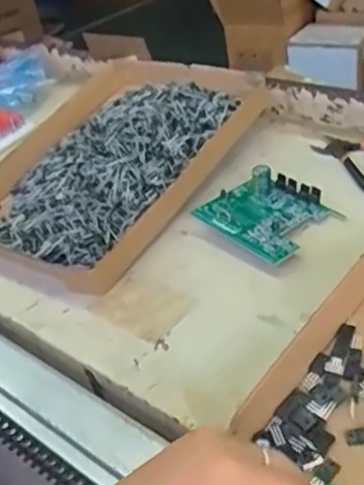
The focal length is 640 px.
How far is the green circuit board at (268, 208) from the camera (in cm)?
60.0
